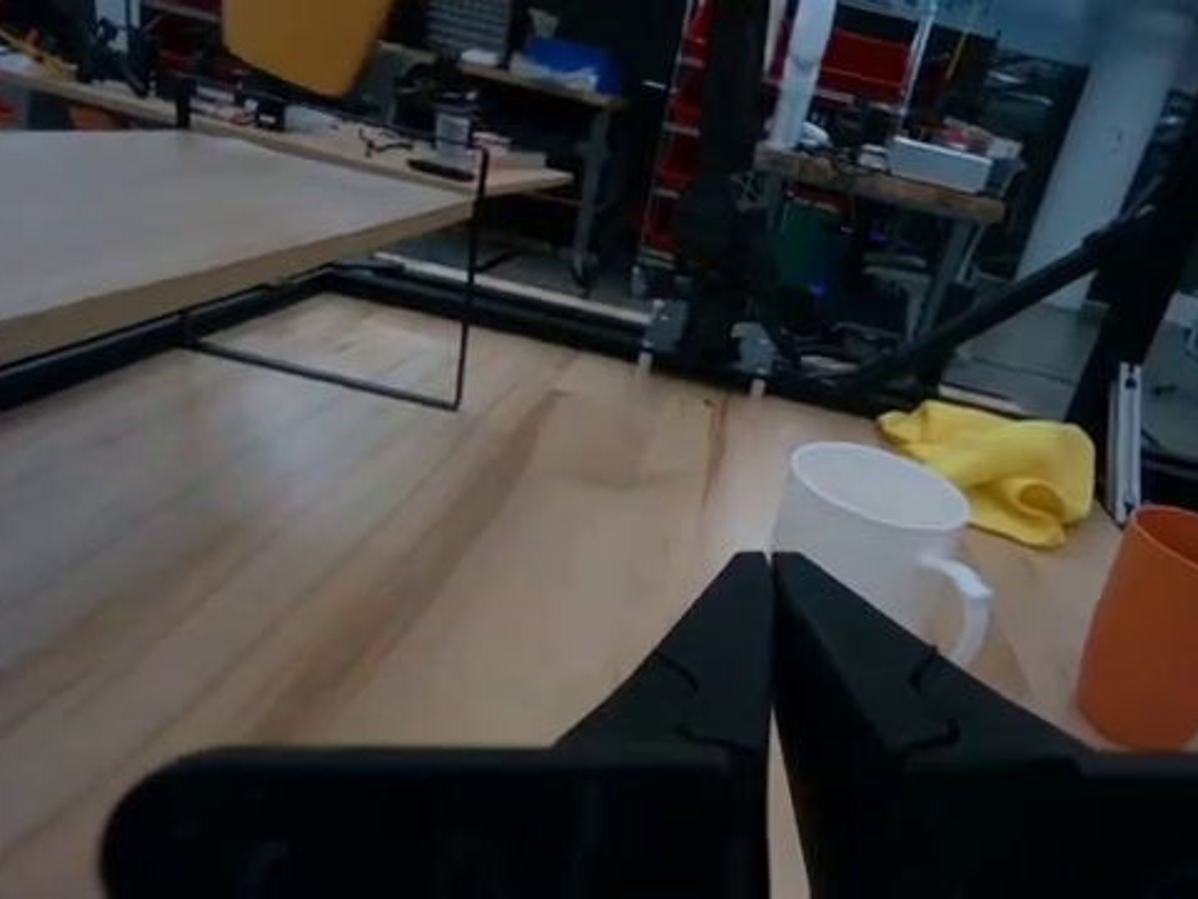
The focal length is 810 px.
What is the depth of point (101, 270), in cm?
25.6
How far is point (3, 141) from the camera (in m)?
0.396
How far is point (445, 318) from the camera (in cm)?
77.0
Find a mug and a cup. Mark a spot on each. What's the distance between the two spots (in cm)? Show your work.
Mug: pixel (882, 535), depth ≈ 35.1 cm
Cup: pixel (1176, 628), depth ≈ 36.1 cm
Gap across the image ≈ 14.2 cm
Depth gap = 36.1 - 35.1 = 1.0 cm
Distance = √(gap across the image² + depth gap²) = √(14.2² + 1.0²) = 14.2 cm
